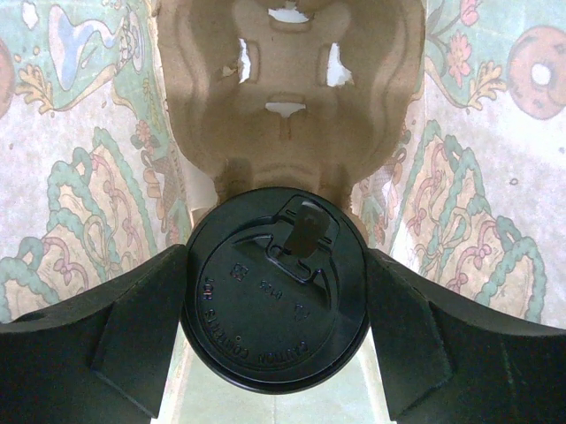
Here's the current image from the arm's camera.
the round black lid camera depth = 5 inches
